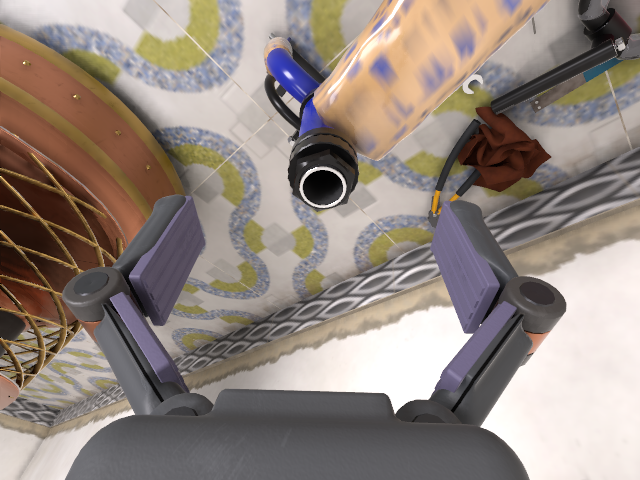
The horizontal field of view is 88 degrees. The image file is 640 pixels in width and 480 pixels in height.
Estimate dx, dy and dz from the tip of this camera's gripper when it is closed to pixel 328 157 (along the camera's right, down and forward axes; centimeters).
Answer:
(0.5, -3.6, 3.7)

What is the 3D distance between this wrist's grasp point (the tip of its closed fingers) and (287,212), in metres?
0.547

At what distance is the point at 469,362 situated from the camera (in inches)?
2.97

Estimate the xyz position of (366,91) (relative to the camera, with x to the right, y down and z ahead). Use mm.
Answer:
(26, -84, 188)

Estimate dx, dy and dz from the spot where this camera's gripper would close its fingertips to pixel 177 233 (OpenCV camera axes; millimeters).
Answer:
(-49, 5, -20)

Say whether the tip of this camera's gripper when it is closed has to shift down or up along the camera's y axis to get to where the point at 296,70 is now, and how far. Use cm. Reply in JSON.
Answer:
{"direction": "up", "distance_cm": 13.2}

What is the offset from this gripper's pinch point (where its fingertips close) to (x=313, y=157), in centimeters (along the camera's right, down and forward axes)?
(-0.2, -3.6, 4.0)

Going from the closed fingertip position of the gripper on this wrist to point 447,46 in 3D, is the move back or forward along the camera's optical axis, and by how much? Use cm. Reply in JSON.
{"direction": "forward", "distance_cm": 3.6}

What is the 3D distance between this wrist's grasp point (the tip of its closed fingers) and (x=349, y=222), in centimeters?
54.5

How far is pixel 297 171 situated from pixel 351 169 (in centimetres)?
3.0

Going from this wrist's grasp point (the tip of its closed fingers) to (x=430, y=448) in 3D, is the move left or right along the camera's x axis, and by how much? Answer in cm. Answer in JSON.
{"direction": "right", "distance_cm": 1.8}

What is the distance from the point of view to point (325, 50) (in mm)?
458

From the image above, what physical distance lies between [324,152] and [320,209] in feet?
0.109

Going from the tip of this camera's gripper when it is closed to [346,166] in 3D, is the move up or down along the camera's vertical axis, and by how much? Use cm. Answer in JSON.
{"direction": "up", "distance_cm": 3.2}

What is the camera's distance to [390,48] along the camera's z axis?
17.4 centimetres

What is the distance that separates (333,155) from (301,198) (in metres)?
0.030

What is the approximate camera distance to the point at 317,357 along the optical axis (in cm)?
73.5

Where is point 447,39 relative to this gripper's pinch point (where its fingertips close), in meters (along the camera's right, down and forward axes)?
(0.066, -0.095, 0.034)

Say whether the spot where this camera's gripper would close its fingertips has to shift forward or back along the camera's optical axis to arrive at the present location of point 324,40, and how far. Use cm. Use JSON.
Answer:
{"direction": "forward", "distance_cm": 31.4}

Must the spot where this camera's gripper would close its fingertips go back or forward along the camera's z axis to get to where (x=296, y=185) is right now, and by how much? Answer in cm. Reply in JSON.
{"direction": "forward", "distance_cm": 4.7}
